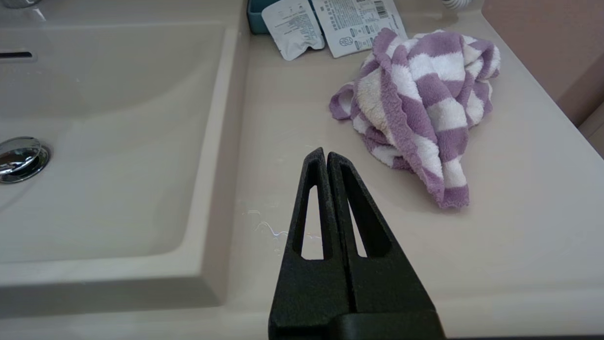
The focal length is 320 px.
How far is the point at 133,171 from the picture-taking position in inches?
14.54

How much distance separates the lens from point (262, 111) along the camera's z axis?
0.377 m

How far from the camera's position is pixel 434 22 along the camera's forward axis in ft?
1.490

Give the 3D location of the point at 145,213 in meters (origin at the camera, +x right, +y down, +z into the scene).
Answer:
(-0.162, 0.045, 0.324)

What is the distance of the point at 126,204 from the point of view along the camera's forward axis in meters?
0.338

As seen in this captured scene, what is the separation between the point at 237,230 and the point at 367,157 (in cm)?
15.0

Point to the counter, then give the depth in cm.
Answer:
(505, 230), 27.1 cm

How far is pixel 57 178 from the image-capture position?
1.283 ft

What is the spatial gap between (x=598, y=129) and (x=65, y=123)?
3.146ft

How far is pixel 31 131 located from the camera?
449mm

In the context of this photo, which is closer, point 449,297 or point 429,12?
point 449,297

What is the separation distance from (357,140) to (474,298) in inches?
7.17

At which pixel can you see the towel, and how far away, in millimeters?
(418,103), 272 millimeters

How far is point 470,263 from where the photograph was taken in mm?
254

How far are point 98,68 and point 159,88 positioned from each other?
83 mm

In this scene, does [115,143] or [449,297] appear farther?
[115,143]

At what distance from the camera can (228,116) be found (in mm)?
314

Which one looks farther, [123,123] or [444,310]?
[123,123]

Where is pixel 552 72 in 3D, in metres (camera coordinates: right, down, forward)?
(0.461, -0.179, 0.570)
